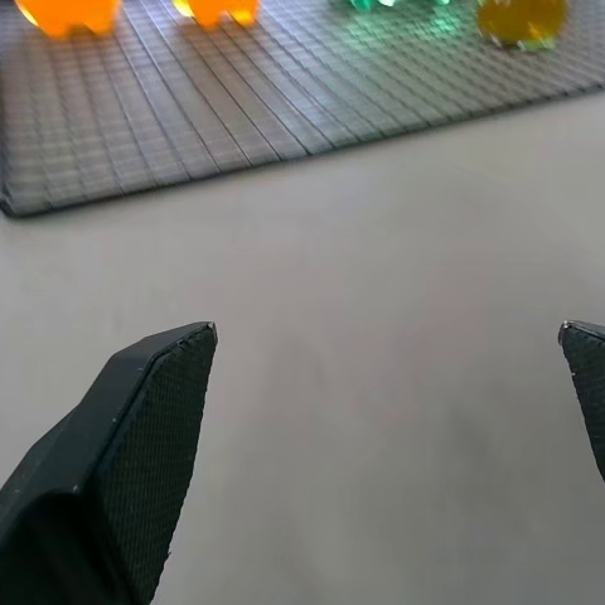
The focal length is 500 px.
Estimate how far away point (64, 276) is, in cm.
16.2
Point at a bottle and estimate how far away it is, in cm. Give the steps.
Location: (526, 24)
Endpoints: (479, 25), (562, 25)
Span in the image = 562 − 479 = 83 px
True span ≈ 5.2 cm
Distance = focal length × true span / span in the image = 500 × 5.2 / 83 = 31.3 cm
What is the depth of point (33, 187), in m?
0.192
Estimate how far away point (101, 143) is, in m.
0.216
